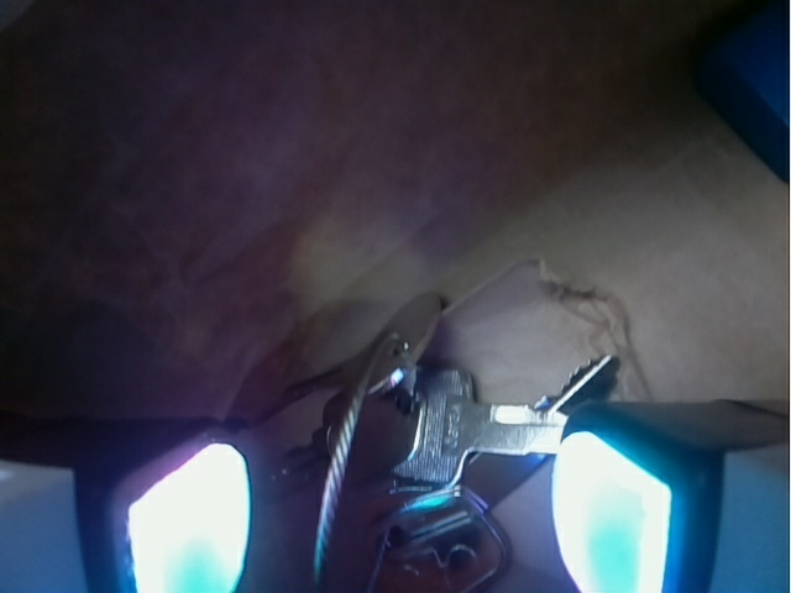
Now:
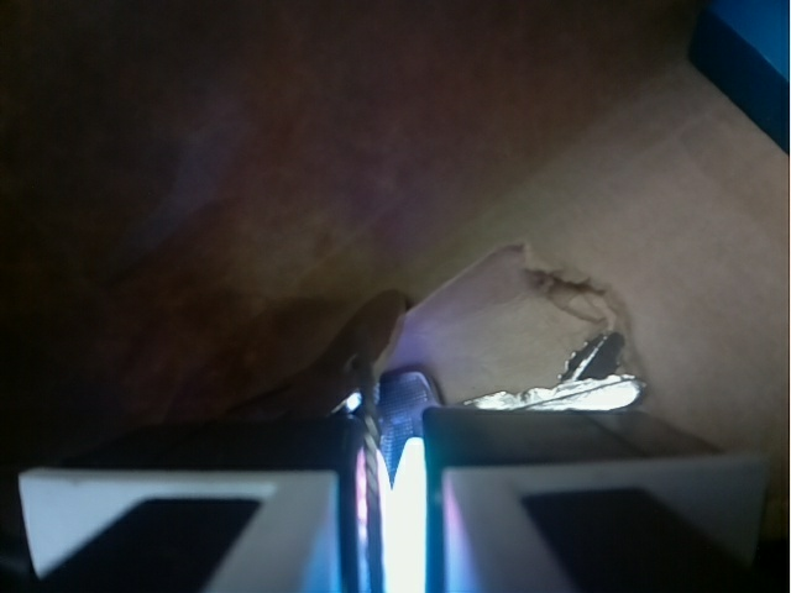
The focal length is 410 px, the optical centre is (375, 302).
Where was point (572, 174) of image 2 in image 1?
[585, 194]
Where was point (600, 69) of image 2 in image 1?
[612, 100]
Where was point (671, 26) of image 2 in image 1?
[679, 59]
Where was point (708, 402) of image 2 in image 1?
[693, 393]
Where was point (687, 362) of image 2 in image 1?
[677, 359]
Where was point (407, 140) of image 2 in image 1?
[441, 166]
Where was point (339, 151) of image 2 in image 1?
[383, 178]
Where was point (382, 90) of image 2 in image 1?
[420, 127]
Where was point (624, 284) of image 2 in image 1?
[626, 292]
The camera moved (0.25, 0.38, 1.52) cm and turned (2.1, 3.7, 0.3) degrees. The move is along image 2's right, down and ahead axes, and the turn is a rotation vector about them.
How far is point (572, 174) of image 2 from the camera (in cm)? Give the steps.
Match in image 1: (585, 194)
Lens distortion: small
Corrected for the turn = (585, 194) rotated by (-2.1, -3.7, -0.3) degrees = (550, 212)
Shift in y = 212 - 174 = 38 px
Pixels from centre = 212 - 302 = -90 px
Depth = (focal length * move down - pixels from centre * move ahead) / shift = (410 * 0.38 - (-90) * 1.52) / 38 = (155.8 - (-136.8)) / 38 = 292.6 / 38 = 7.7 cm
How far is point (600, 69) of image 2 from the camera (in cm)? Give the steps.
Match in image 1: (612, 100)
Lens distortion: too large to triangulate
Estimated depth ~ 7.5 cm
